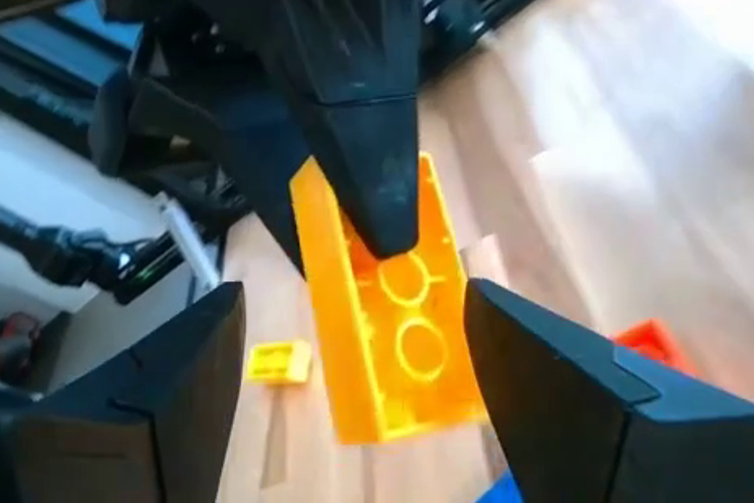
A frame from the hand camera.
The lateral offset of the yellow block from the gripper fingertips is thirty-seven millimetres to the left.
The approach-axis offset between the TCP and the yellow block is three hundred seven millimetres.
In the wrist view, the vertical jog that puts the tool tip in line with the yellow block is two hundred thirty-nine millimetres down.
